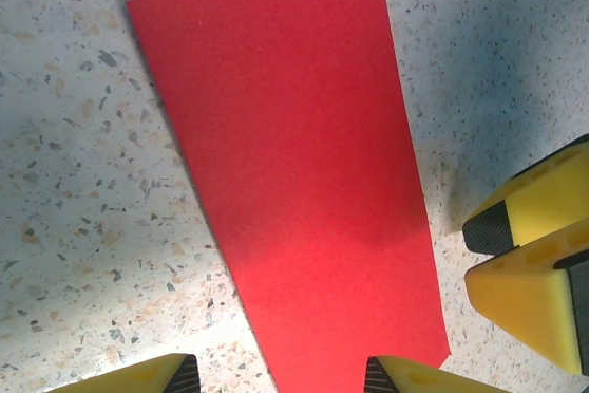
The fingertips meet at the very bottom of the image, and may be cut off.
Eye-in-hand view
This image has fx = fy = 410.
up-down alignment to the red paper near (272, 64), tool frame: up by 6 centimetres
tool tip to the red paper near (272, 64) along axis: 8 centimetres
